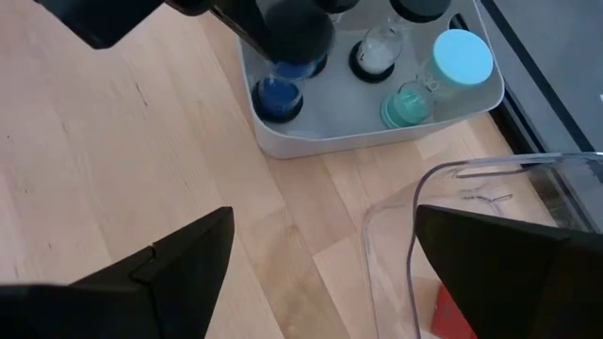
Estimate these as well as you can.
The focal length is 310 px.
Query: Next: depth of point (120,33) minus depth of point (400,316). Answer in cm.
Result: -16.5 cm
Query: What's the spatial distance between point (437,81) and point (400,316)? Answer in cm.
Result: 19.3 cm
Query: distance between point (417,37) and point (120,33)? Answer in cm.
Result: 29.3 cm
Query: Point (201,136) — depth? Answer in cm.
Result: 26.7 cm
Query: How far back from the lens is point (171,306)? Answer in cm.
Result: 6.6 cm
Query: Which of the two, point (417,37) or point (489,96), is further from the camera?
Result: Point (417,37)
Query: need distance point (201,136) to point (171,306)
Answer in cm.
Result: 21.8 cm
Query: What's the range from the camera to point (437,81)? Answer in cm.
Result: 21.5 cm
